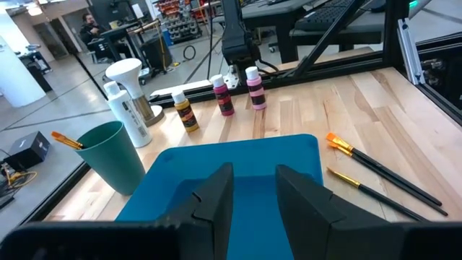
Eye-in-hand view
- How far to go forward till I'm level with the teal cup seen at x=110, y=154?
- 238 mm
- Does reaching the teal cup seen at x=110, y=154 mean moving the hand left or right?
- left
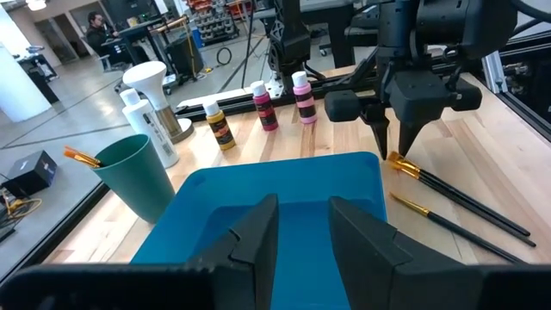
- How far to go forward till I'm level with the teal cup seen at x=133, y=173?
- 241 mm
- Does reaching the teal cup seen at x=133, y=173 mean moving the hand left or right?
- left
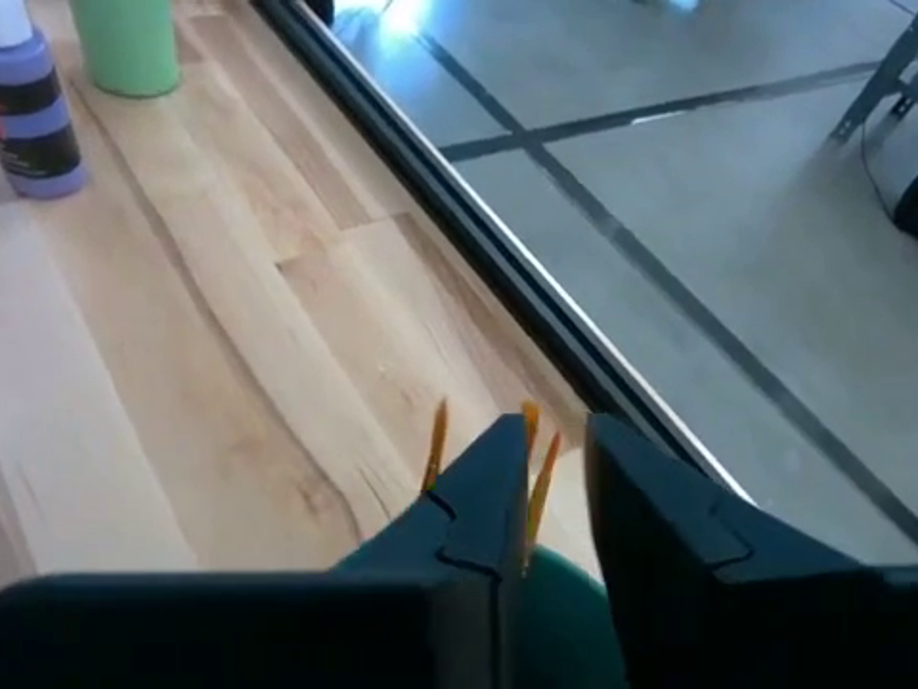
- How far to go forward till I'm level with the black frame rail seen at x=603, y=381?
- 188 mm
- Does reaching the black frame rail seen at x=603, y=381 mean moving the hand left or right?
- right
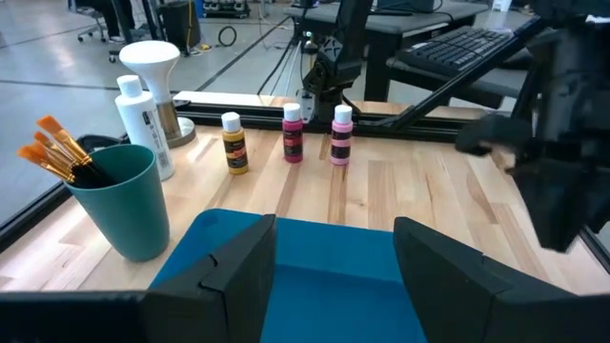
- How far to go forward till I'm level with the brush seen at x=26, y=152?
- 161 mm
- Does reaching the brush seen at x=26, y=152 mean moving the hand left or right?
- left
